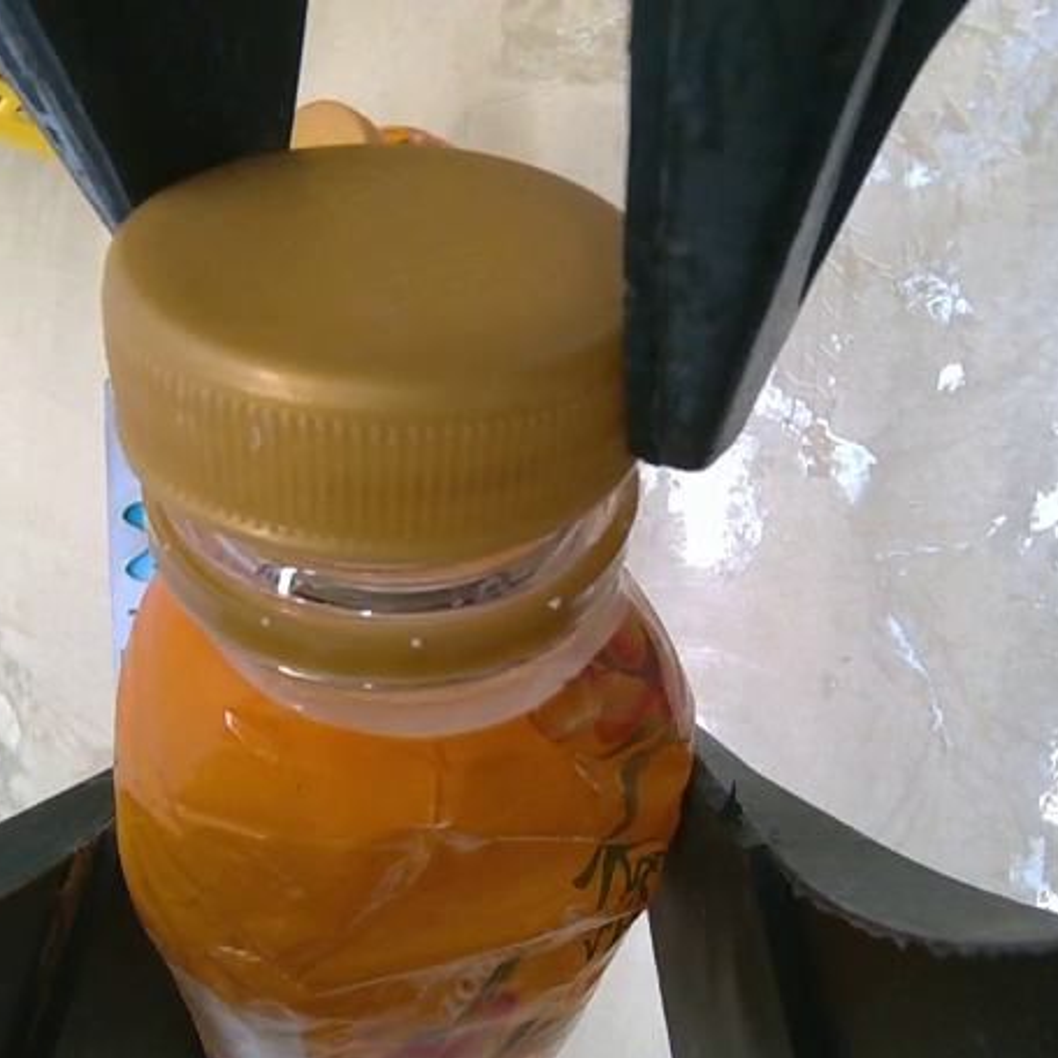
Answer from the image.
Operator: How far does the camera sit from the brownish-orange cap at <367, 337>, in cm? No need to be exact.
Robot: Approx. 5 cm
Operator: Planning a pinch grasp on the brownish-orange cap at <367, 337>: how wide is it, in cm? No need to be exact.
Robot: Approx. 3 cm
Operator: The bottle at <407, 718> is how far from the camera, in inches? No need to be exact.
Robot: Approx. 3 in
